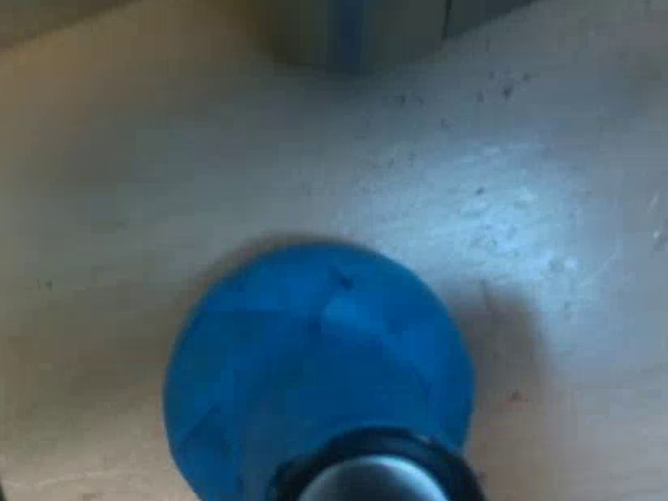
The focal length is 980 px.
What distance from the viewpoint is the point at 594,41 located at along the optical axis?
0.563ft

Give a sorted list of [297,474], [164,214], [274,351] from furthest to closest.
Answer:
[164,214]
[274,351]
[297,474]

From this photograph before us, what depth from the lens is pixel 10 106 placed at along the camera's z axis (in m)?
0.162

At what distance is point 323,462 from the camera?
0.101 metres

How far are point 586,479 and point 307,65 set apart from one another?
0.287 feet

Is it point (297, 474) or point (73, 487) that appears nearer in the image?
point (297, 474)

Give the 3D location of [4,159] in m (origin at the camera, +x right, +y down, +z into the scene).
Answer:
(-0.054, -0.015, 0.162)

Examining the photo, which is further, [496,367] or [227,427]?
[496,367]

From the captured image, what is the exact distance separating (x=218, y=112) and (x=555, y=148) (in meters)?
0.059

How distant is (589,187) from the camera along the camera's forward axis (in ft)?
0.567

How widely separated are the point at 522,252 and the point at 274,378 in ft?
0.185

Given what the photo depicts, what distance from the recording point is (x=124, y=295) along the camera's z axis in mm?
166

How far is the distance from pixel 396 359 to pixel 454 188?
40mm

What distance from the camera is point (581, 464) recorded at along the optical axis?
175 millimetres

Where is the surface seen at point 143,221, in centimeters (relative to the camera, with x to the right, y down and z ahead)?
(-3.2, -0.5, 16.5)

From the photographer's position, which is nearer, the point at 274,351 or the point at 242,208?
the point at 274,351

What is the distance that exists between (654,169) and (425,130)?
4.1 cm

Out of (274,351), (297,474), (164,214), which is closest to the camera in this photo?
(297,474)

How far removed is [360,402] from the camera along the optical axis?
11.4cm

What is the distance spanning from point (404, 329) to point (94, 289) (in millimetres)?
53

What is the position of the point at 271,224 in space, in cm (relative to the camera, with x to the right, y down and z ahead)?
(-1.1, -0.4, 16.7)

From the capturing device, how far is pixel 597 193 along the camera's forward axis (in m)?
0.173

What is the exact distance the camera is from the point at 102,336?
16.6 centimetres
